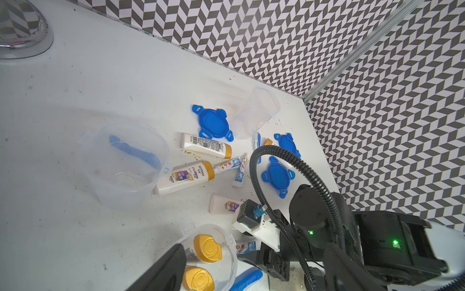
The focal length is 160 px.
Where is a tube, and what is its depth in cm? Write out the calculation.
Position in the image: (196, 143)
Edges: (182, 140), (231, 151)
Span in pixels = sqrt((231 - 182)**2 + (151 - 140)**2) = 50 px
Actual span ~ 12.4 cm
Distance from the camera = focal length * actual span / span in pixels = 160 * 12.4 / 50 = 39.7 cm
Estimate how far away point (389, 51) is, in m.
0.649
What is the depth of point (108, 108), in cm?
32.3
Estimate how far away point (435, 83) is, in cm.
54.3
